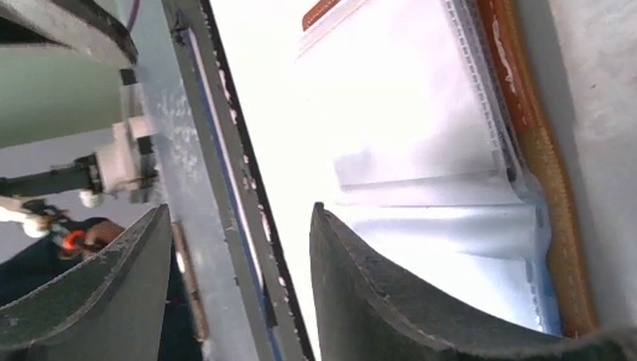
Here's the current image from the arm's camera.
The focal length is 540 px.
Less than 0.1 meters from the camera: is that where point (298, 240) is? No.
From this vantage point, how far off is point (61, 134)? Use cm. 195.6 centimeters.
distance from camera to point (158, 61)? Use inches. 22.1 inches.
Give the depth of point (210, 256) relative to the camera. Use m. 0.537 meters.
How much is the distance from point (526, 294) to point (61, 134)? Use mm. 2119 millimeters.
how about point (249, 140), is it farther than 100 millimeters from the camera Yes.
